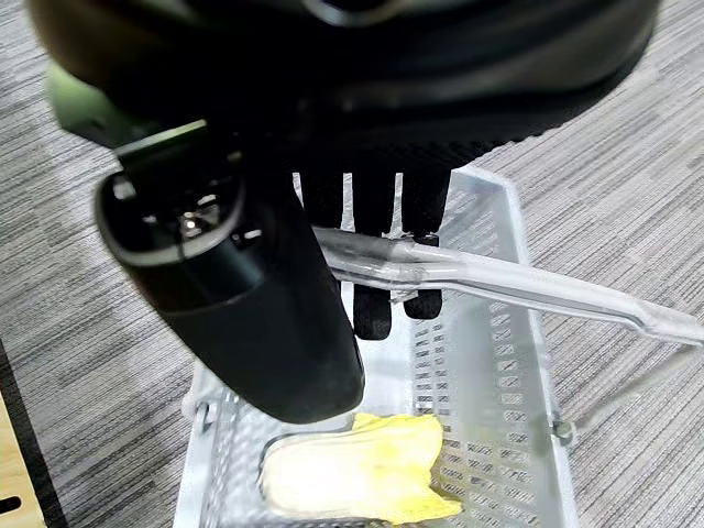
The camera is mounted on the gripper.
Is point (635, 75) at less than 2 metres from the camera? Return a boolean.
true

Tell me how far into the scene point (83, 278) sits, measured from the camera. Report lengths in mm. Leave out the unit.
635

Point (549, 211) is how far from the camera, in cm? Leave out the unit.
73

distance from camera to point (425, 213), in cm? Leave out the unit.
12

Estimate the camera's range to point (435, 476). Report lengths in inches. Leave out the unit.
13

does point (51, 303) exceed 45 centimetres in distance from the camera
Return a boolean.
true

